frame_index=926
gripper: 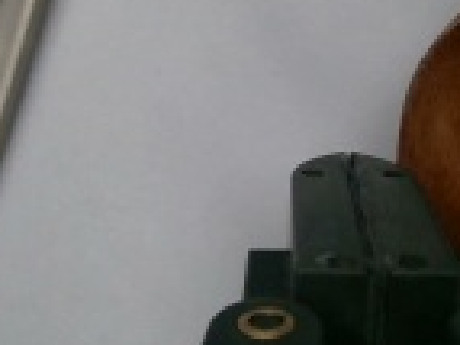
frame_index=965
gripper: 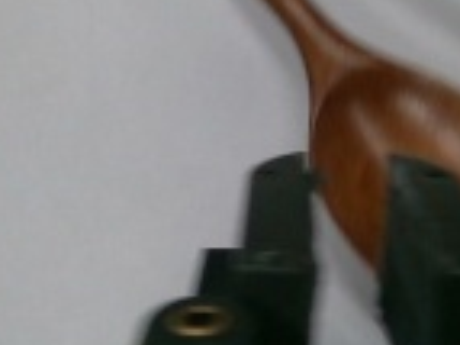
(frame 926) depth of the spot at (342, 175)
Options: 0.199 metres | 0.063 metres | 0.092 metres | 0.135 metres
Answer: 0.092 metres
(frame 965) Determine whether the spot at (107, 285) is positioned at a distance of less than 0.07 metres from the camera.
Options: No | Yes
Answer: No
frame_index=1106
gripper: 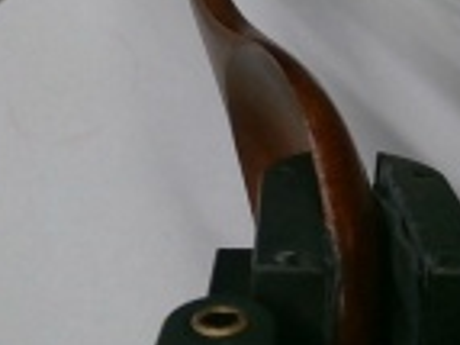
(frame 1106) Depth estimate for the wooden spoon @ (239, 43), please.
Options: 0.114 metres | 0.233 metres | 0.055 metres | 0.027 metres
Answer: 0.114 metres
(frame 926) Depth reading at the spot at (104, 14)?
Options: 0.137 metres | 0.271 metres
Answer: 0.137 metres
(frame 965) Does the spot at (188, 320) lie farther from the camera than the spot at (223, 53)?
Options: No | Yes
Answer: No
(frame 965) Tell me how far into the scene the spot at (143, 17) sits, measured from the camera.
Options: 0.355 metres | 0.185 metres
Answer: 0.185 metres
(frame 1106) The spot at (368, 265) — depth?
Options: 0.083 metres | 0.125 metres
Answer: 0.083 metres
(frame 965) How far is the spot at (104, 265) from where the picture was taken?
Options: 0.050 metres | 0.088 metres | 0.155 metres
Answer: 0.155 metres
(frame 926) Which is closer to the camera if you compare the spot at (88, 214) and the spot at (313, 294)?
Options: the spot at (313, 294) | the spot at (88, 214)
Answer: the spot at (313, 294)
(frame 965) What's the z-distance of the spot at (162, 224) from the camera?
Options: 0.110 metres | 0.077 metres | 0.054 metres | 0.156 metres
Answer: 0.156 metres
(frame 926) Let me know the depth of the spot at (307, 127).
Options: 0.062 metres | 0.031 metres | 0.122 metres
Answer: 0.122 metres
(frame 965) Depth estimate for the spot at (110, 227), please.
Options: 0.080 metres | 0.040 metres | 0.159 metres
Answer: 0.159 metres
